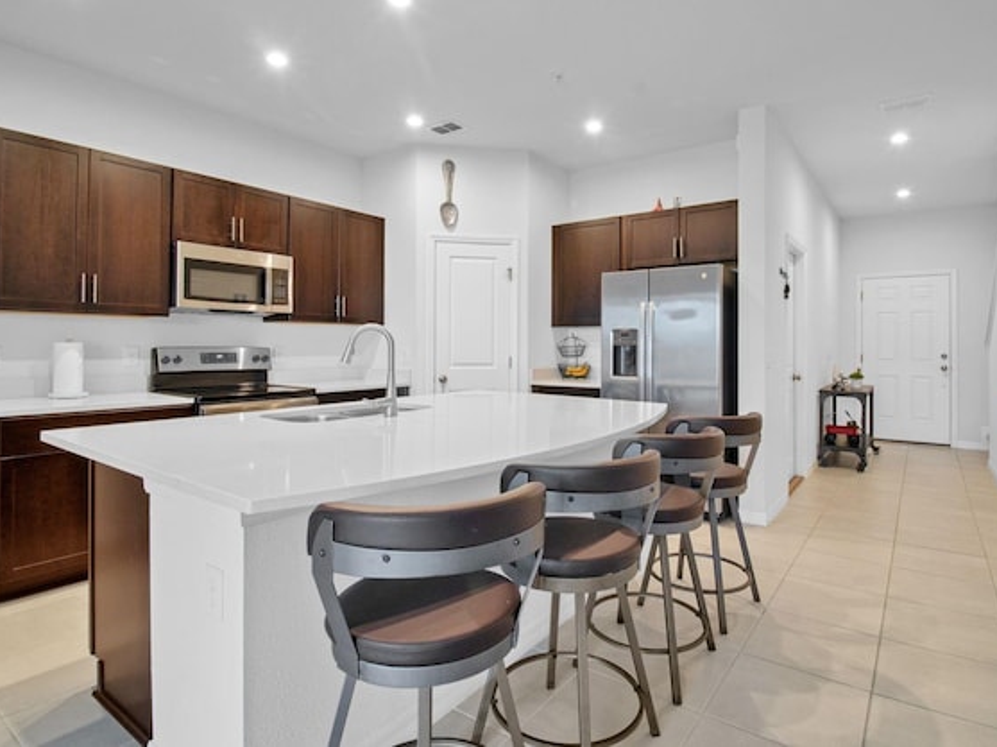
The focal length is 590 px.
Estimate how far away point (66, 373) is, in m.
3.16
